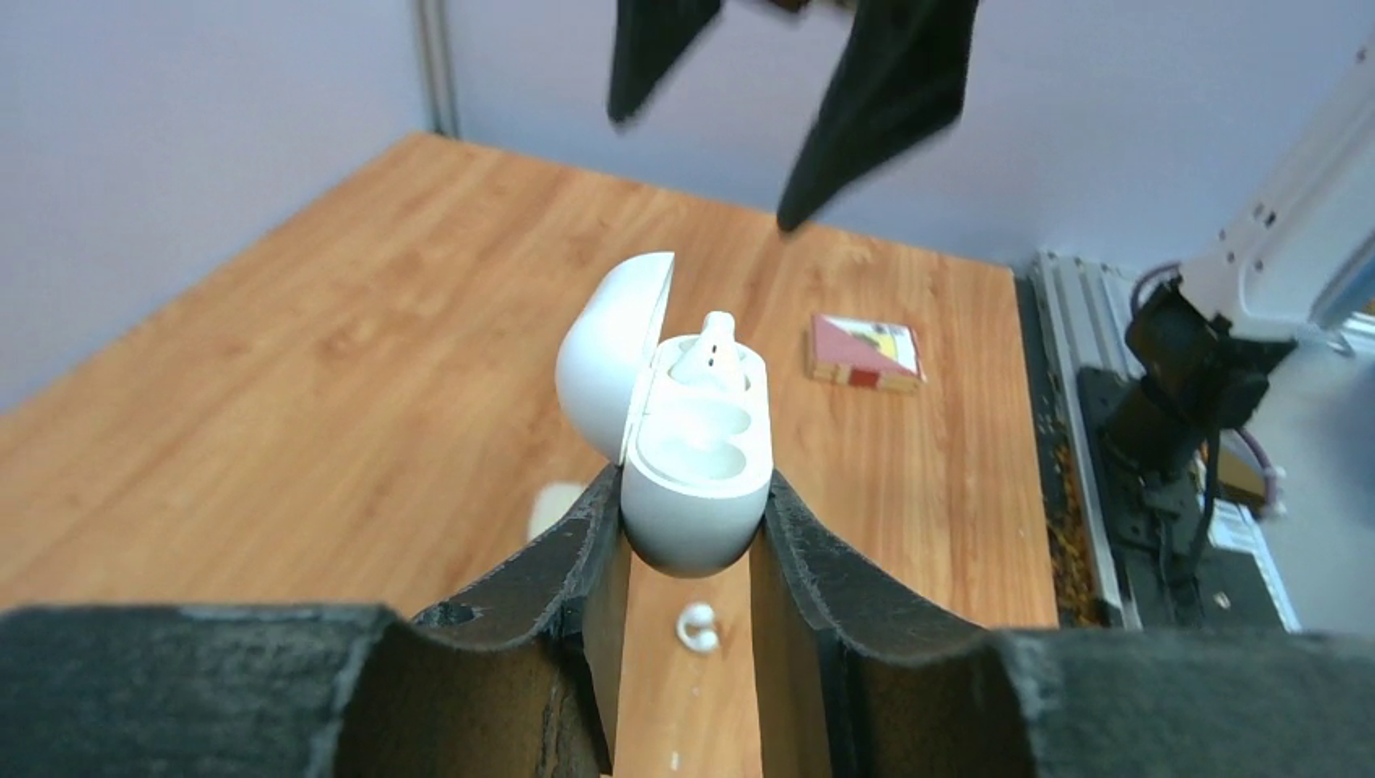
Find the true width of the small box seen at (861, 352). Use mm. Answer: About 95 mm.
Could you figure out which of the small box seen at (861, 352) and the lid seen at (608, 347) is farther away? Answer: The small box.
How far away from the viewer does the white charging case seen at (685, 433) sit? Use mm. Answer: About 119 mm.
